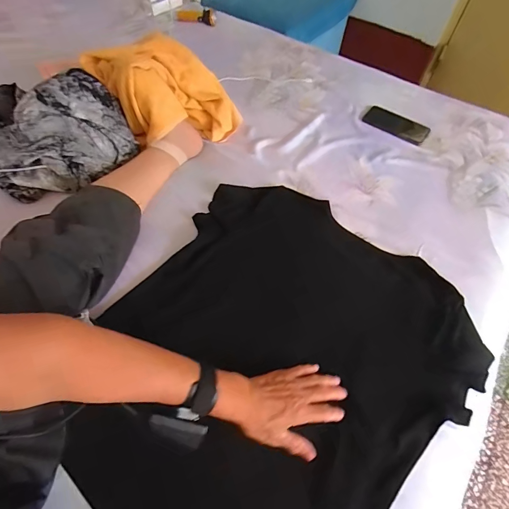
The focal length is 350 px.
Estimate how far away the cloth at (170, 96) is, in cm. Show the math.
Edge pixels: (79, 56), (241, 121)
Actual size parallel to the image plane: about 37.1 cm
Size in the image = sqrt((241 - 79)^2 + (121 - 56)^2) = 175 px
Distance from the camera = focal length * actual size / size in the image = 350 * 37.1 / 175 = 74.2 cm
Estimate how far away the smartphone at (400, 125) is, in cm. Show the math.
Edge pixels: (364, 111), (426, 138)
Actual size parallel to the image plane: about 16.3 cm
Size in the image = sqrt((426 - 364)^2 + (138 - 111)^2) = 68 px
Distance from the camera = focal length * actual size / size in the image = 350 * 16.3 / 68 = 83.9 cm
